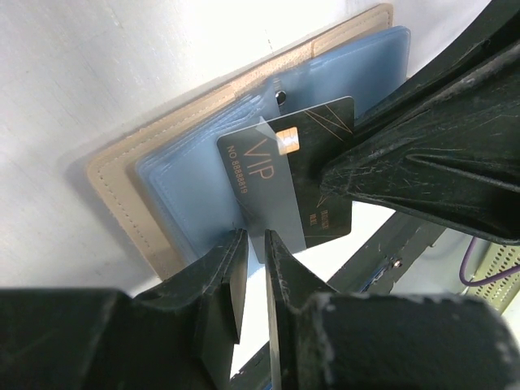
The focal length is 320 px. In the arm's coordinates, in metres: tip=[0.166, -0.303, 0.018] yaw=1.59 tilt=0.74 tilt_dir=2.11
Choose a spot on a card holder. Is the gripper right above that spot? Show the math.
Card holder: at (183, 176)
Going straight down, the gripper lands at: (248, 228)
Offset right in the image ≈ -0.029 m
Offset up in the image ≈ 0.038 m
Image right, in the arm's axes = (cos(yaw), sin(yaw)) = (cos(1.59), sin(1.59)) = (-0.019, 1.000)
Image up, in the arm's axes = (-sin(yaw), cos(yaw)) = (-1.000, -0.019)
Move = offset right × image right + offset up × image up = -0.029 × (-0.019, 1.000) + 0.038 × (-1.000, -0.019) = (-0.037, -0.030) m
New position = tip + move = (0.166, -0.303) + (-0.037, -0.030) = (0.129, -0.333) m
Length of the move = √((-0.037)² + (-0.030)²) = 0.048 m
Lined up (within 0.02 m)? 0.048 ≥ 0.02, so no
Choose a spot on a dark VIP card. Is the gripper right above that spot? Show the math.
Dark VIP card: at (273, 158)
Going straight down, the gripper lands at: (248, 228)
Offset right in the image ≈ 0.009 m
Offset up in the image ≈ 0.037 m
Image right, in the arm's axes = (cos(yaw), sin(yaw)) = (cos(1.59), sin(1.59)) = (-0.019, 1.000)
Image up, in the arm's axes = (-sin(yaw), cos(yaw)) = (-1.000, -0.019)
Move = offset right × image right + offset up × image up = 0.009 × (-0.019, 1.000) + 0.037 × (-1.000, -0.019) = (-0.037, 0.008) m
New position = tip + move = (0.166, -0.303) + (-0.037, 0.008) = (0.129, -0.295) m
Length of the move = √((-0.037)² + 0.008²) = 0.038 m
Lined up (within 0.02 m)? 0.038 ≥ 0.02, so no
